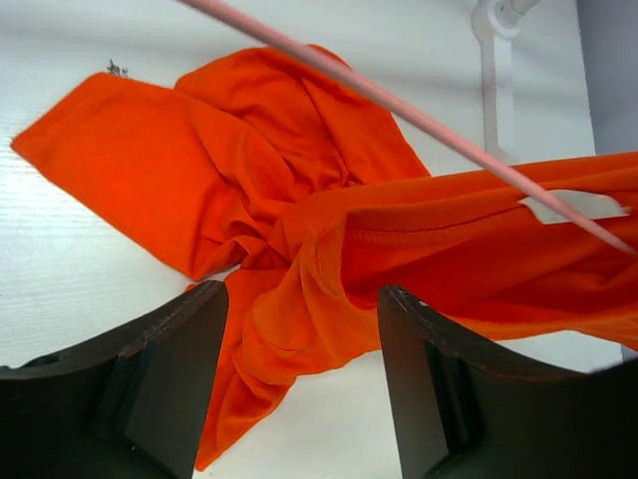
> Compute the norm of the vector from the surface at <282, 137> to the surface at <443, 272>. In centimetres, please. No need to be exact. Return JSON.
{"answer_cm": 22}
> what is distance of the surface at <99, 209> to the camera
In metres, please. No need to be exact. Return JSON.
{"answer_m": 0.30}
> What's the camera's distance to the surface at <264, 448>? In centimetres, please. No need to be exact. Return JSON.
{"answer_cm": 34}
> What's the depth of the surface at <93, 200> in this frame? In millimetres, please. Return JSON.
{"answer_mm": 295}
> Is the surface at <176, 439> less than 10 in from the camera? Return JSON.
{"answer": true}
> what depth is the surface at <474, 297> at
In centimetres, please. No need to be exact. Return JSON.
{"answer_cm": 18}
